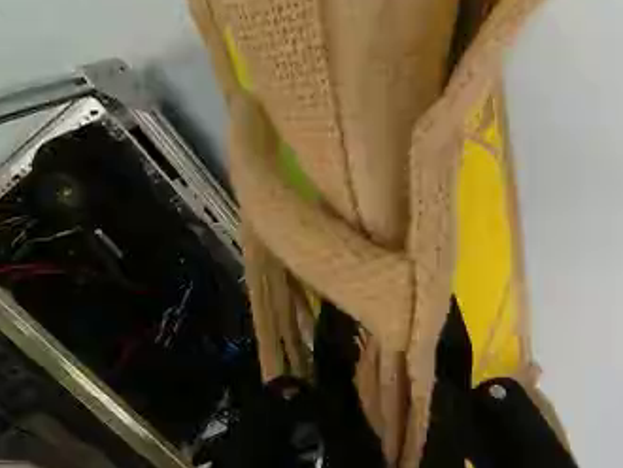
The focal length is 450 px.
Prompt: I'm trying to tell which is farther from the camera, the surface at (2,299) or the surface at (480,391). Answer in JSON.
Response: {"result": "surface at (2,299)"}

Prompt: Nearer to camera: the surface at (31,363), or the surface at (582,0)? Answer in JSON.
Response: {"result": "surface at (31,363)"}

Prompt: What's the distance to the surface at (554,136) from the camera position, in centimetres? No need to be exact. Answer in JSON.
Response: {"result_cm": 46}

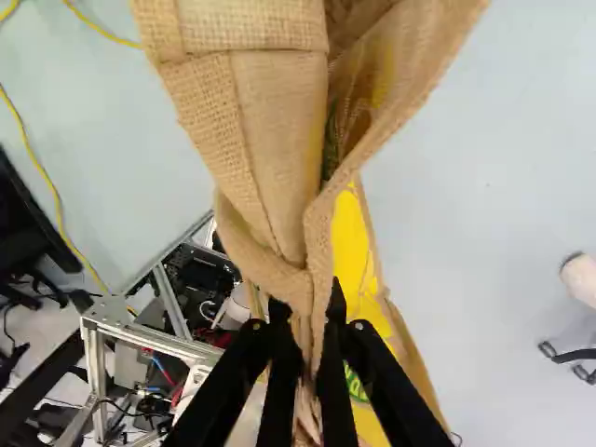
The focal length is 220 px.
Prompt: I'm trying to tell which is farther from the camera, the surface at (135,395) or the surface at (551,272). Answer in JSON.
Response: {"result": "surface at (551,272)"}

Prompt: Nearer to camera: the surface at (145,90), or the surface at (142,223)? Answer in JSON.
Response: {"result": "surface at (145,90)"}

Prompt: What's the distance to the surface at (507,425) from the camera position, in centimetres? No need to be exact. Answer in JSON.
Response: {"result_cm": 146}

